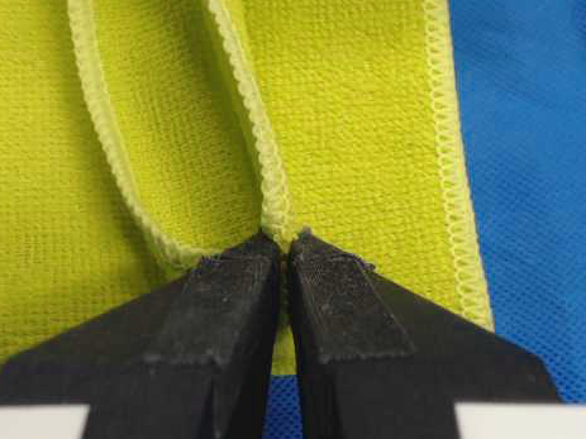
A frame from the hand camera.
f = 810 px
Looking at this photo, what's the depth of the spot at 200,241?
~0.162 m
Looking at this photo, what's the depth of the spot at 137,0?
~0.173 m
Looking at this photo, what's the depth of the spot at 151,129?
~0.169 m
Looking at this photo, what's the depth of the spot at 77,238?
~0.162 m
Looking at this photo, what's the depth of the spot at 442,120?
~0.170 m
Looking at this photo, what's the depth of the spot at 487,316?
~0.158 m
